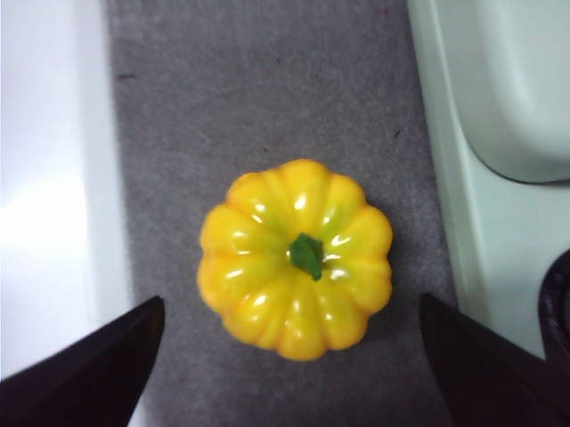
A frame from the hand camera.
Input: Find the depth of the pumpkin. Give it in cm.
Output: 15 centimeters
